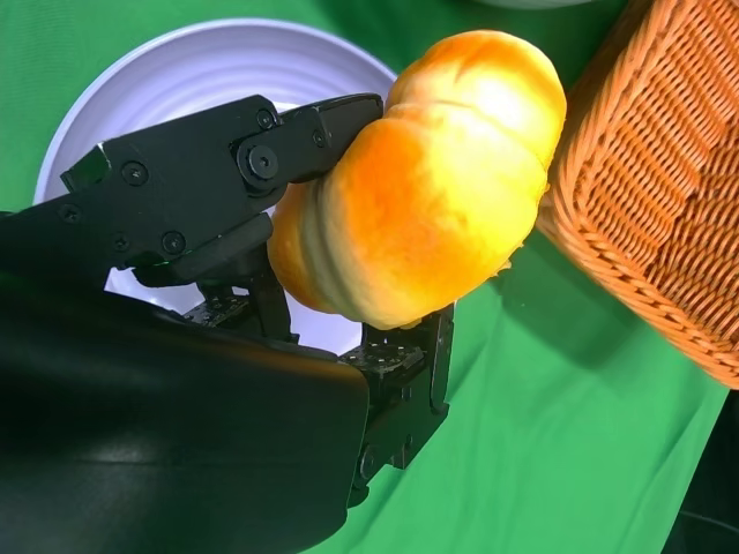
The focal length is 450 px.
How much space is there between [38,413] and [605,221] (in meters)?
0.315

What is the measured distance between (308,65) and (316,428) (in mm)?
196

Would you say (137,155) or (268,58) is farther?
(268,58)

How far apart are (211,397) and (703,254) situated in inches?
14.42

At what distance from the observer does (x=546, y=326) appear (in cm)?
30.4

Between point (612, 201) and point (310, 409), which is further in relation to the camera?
point (612, 201)

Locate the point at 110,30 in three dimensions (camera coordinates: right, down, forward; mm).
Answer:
(-121, -112, 201)

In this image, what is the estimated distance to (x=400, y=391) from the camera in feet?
0.312

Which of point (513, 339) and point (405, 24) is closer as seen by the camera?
point (405, 24)

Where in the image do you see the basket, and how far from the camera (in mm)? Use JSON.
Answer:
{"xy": [664, 185], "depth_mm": 320}

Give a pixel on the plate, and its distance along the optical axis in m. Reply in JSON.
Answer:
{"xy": [198, 75], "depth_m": 0.207}

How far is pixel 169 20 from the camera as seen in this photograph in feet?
0.685

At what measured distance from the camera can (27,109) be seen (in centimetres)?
19.2

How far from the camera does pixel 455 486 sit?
284 mm

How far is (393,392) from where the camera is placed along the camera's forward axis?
0.311 ft

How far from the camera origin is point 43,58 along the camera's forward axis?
193 millimetres

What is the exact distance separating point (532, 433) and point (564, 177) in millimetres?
182

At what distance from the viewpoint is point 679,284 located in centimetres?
31.7

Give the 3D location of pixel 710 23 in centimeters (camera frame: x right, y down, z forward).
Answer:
(23.8, -18.0, 31.5)
